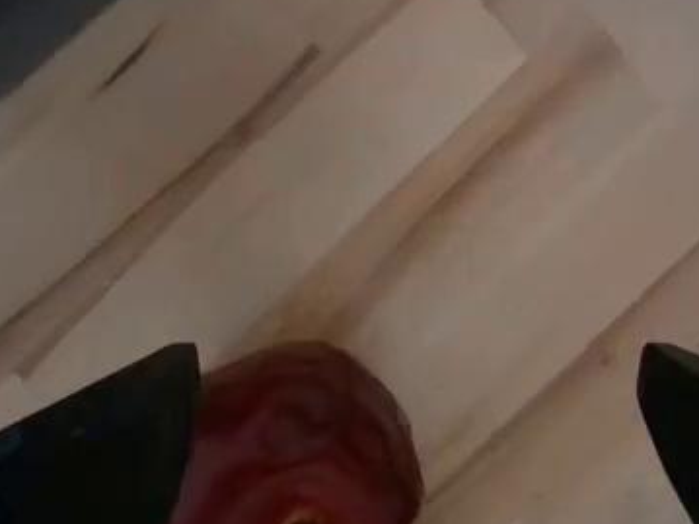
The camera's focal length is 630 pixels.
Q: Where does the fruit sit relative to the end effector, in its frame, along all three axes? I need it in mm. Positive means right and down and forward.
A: (-28, 50, 26)
